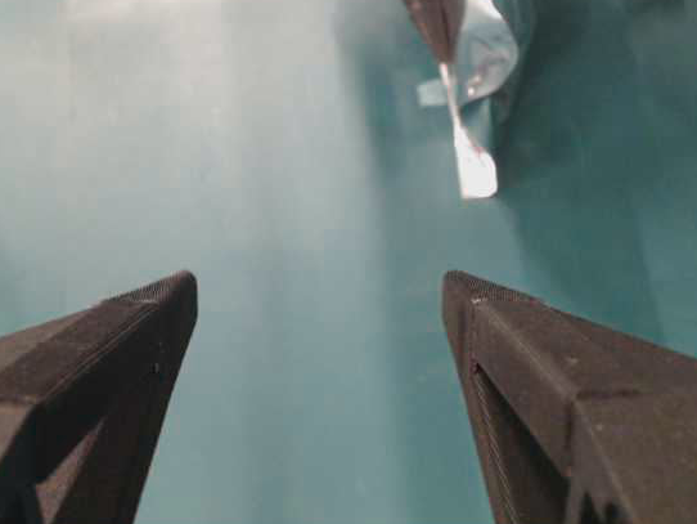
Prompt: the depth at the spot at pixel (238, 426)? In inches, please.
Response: 8.7 in.

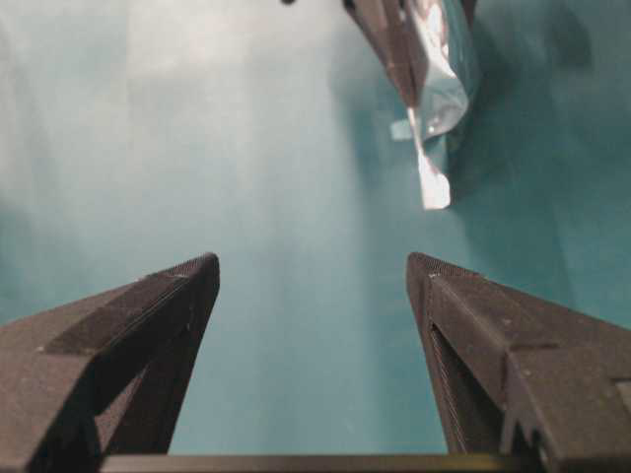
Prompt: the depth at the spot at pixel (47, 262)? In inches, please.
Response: 8.8 in.

